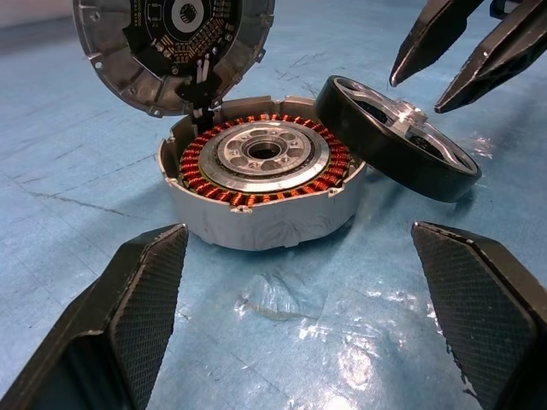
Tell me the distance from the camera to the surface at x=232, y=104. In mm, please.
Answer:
about 187 millimeters
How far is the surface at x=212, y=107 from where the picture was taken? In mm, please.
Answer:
about 182 millimeters
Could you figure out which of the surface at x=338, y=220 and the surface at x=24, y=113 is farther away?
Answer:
the surface at x=24, y=113
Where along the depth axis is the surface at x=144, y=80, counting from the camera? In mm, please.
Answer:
about 148 millimeters
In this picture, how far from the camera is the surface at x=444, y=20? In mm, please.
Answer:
about 162 millimeters
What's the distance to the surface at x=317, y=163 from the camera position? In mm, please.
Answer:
about 150 millimeters
